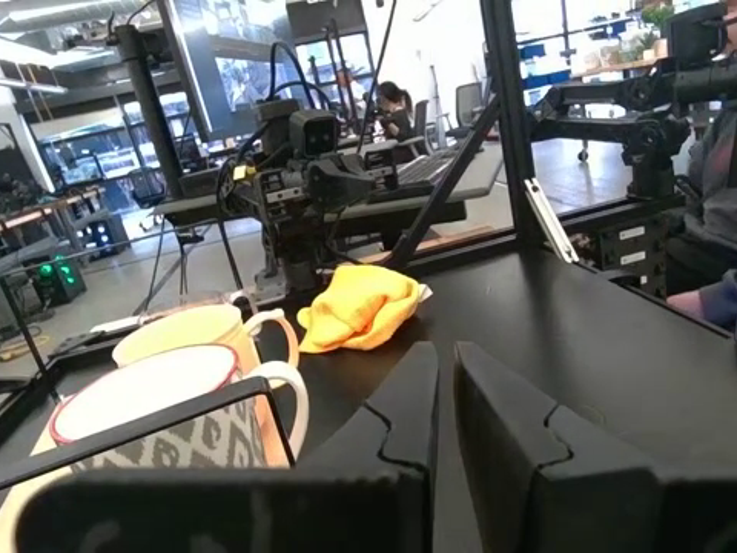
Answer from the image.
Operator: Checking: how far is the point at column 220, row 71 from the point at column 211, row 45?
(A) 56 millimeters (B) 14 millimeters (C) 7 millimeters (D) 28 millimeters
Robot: A
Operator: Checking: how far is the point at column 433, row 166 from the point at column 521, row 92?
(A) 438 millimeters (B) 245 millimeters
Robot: A
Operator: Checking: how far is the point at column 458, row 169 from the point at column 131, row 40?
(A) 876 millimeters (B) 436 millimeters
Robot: A
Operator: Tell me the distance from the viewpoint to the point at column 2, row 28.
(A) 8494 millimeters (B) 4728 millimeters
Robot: B
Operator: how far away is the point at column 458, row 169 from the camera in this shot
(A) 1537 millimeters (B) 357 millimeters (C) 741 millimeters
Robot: C
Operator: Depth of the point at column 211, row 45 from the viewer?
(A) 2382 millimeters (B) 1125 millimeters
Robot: B
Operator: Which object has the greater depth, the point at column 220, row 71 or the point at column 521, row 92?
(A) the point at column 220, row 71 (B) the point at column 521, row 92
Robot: A
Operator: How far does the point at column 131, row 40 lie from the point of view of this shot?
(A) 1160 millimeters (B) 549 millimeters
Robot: A
